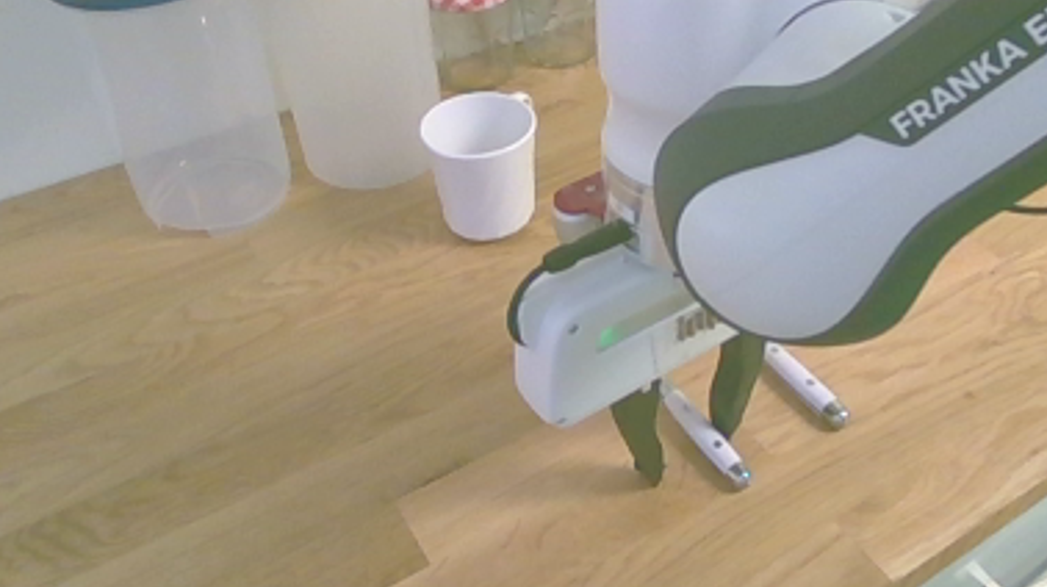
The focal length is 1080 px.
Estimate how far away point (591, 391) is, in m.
0.52
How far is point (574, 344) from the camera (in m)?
0.50
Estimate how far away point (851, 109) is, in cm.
32.2
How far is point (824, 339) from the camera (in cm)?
36.1
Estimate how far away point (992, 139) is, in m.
0.31
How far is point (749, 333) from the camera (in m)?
0.59
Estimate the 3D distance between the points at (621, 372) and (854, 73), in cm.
24.9
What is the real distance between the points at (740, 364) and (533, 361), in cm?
14.8
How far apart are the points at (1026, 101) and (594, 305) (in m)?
0.24
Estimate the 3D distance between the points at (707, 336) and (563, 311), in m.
0.10
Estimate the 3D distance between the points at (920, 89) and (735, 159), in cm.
6.4
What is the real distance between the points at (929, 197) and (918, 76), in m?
0.04
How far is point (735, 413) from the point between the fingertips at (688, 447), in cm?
3.4
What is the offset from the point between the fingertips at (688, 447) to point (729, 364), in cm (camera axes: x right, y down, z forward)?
2.3, -5.1, -1.7
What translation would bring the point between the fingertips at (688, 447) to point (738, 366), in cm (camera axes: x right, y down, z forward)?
2.7, -5.1, -2.3
